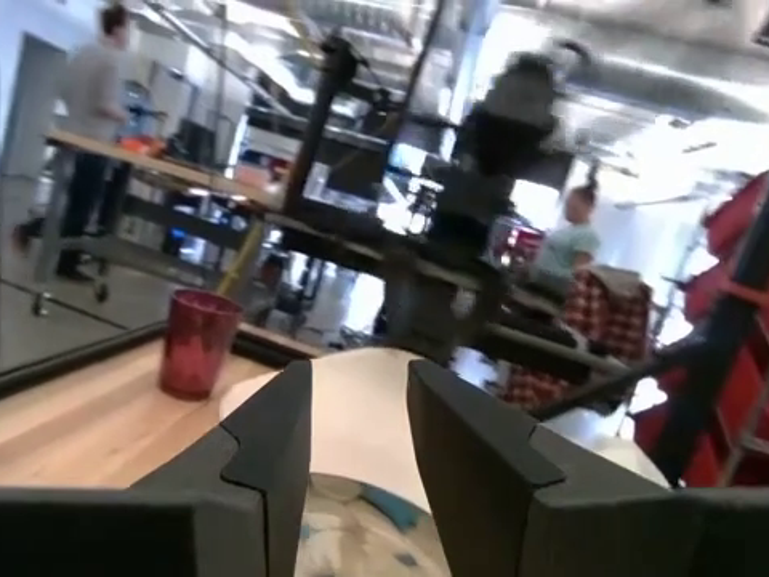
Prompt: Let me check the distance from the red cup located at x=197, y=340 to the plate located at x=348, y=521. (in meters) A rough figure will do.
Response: ~0.26m

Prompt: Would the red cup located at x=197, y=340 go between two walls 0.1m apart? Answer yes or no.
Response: yes

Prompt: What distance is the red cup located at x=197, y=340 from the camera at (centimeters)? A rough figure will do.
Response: ~59cm

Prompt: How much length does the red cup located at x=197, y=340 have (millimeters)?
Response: ~128mm

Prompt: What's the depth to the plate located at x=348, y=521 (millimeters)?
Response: ~423mm

